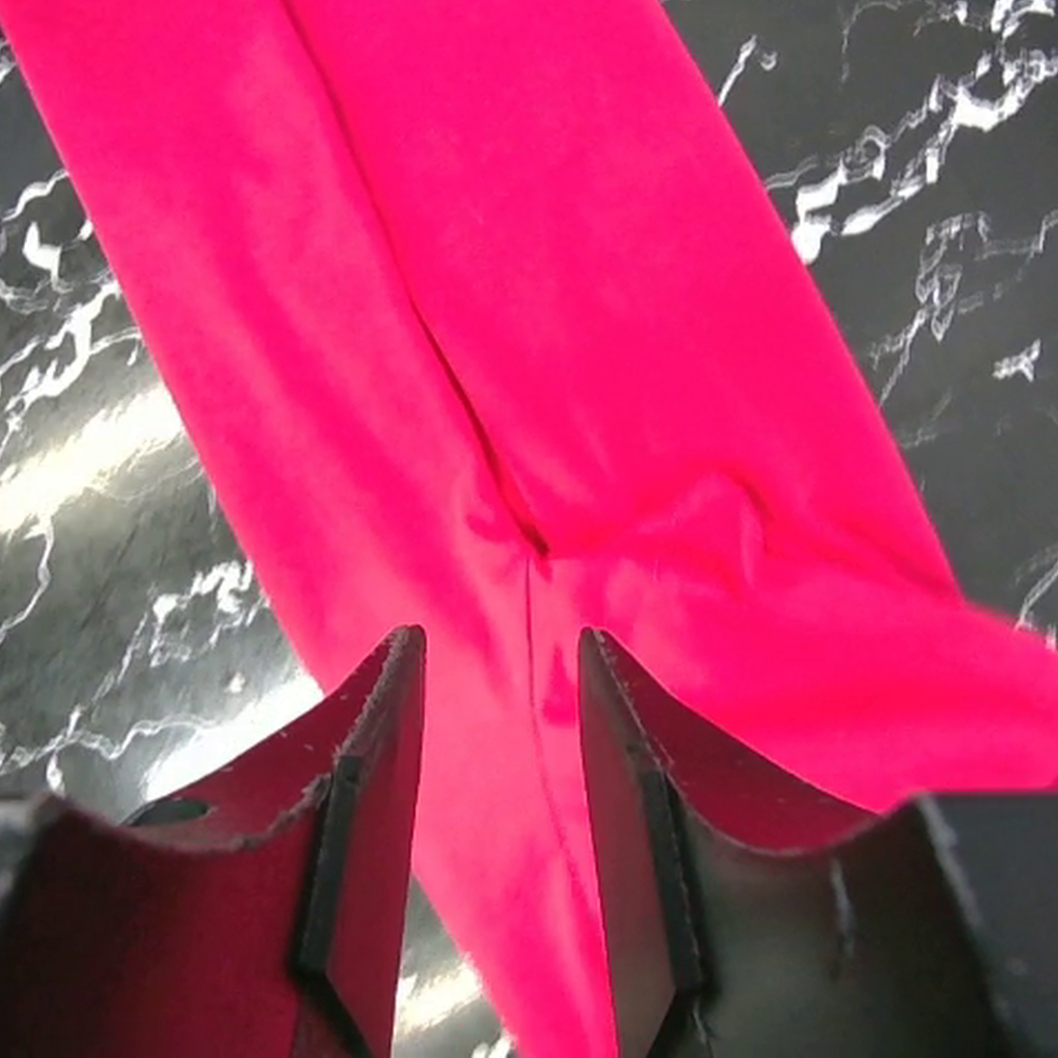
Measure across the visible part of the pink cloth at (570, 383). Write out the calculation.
Actual size ~ 20.7 cm
Opposite edges: (249, 558), (800, 258)
Size in the image = sqrt((800 - 249)**2 + (558 - 258)**2) = 627 px
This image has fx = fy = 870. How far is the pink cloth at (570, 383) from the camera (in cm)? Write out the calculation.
Distance from the camera = focal length * actual size / size in the image = 870 * 20.7 / 627 = 28.7 cm
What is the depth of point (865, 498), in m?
0.280
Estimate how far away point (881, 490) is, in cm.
28.0
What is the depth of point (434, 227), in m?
0.284
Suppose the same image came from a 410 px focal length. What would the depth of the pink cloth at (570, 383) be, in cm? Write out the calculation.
Distance from the camera = focal length * actual size / size in the image = 410 * 20.7 / 627 = 13.5 cm
